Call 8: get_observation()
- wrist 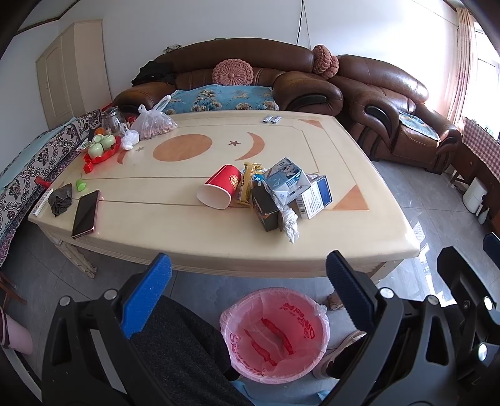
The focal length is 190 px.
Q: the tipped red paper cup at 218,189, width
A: around 6.1 centimetres
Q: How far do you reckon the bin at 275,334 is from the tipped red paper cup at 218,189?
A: around 56.9 centimetres
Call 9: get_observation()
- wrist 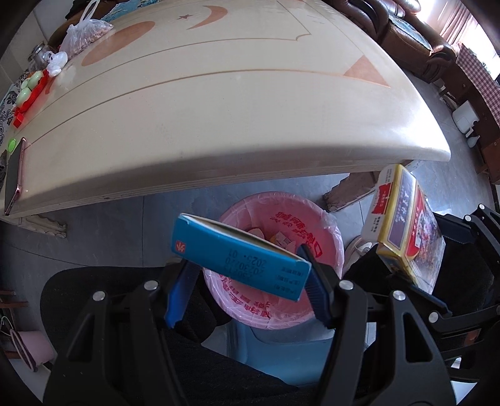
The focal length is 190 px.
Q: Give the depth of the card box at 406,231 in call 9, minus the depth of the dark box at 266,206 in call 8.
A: -25.3 centimetres
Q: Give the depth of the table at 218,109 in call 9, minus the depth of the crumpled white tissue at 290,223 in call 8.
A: -15.6 centimetres
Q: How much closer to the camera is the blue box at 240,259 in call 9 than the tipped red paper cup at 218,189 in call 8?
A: 28.7 centimetres
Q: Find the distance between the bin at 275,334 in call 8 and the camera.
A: around 57.0 centimetres
